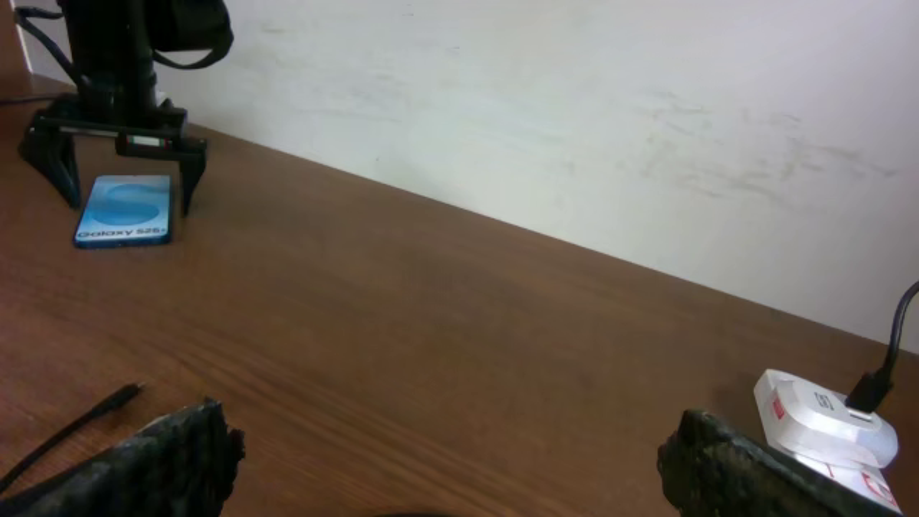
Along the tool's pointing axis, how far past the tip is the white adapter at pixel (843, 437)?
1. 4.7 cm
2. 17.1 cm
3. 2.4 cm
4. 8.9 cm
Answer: 2
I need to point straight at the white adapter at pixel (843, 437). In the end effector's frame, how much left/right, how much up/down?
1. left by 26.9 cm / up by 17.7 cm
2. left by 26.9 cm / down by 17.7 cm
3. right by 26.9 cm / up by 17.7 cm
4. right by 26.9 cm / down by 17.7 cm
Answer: 4
